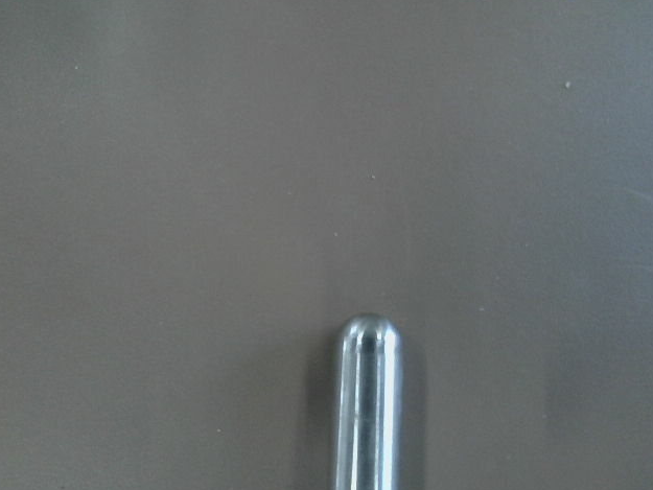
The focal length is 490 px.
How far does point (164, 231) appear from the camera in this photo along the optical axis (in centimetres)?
19.0

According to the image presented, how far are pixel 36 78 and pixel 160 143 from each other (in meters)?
0.06

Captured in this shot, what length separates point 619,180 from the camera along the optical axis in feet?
0.62

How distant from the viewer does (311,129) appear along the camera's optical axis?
0.634 ft

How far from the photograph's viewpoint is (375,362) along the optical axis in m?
0.17

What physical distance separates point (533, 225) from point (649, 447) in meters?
0.09

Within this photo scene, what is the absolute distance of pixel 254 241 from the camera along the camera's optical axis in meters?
0.19

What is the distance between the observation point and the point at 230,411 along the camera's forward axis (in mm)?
183

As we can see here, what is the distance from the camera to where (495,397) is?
182 millimetres

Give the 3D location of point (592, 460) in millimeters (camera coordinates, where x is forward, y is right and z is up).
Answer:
(179, 99, -80)

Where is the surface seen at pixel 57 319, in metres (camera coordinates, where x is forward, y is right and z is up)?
(0.188, -0.104, -0.029)

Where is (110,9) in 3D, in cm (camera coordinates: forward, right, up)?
(20.0, -8.9, 9.7)

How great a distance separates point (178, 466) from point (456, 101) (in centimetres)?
17.7

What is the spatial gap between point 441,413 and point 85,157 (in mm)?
171

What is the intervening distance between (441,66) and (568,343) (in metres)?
0.12

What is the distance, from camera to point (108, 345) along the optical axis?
0.19m

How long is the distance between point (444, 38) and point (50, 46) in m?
0.16

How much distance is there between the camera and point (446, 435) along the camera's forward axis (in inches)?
7.12
